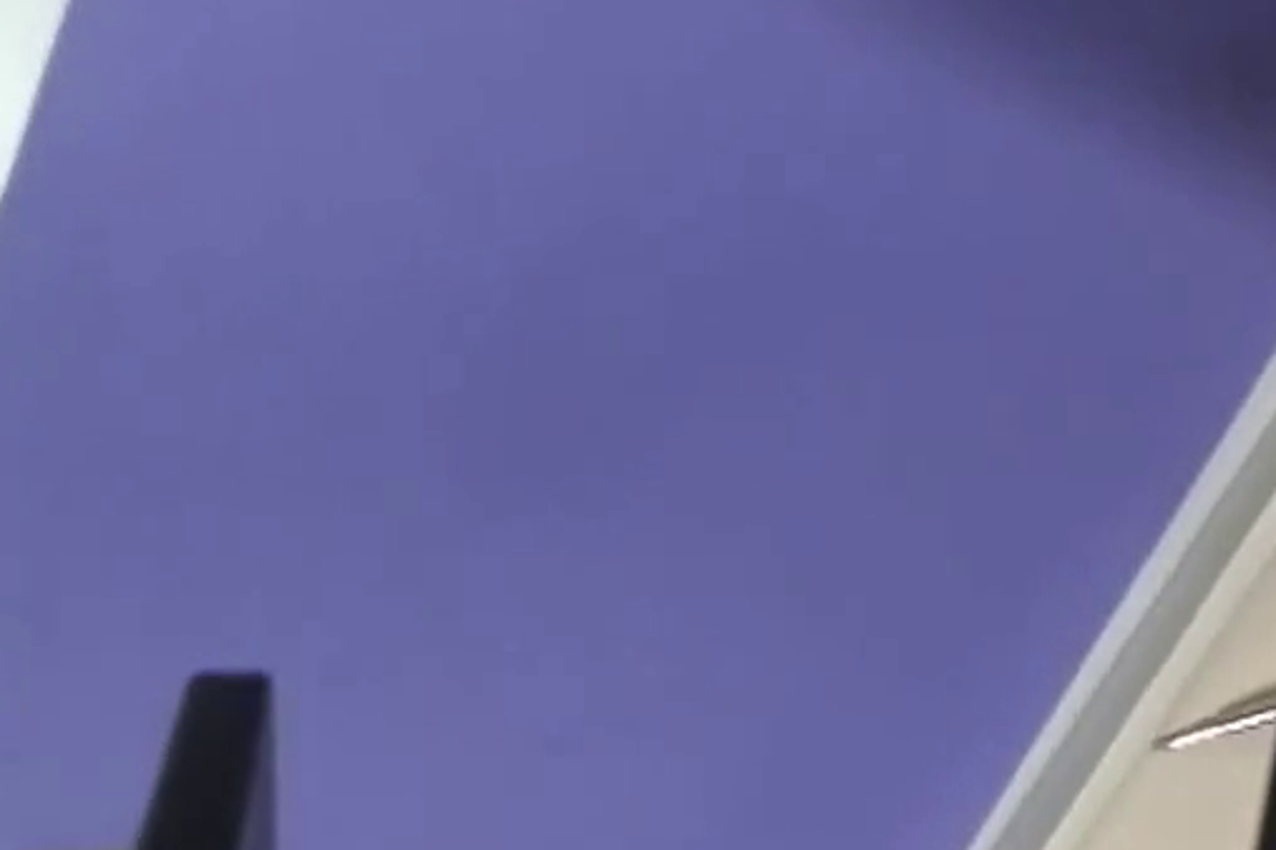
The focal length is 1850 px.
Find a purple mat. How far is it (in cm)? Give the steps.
Location: (577, 257)
Edges: (18, 158), (1149, 552)
Span in pixels = √((1149 - 18)² + (552 - 158)²) = 1198 px
True span ≈ 26.3 cm
Depth = focal length × true span / span in pixels = 1850 × 26.3 / 1198 = 40.6 cm
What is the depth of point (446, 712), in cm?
43.8
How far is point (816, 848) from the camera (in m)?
0.438
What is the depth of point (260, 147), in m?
0.399
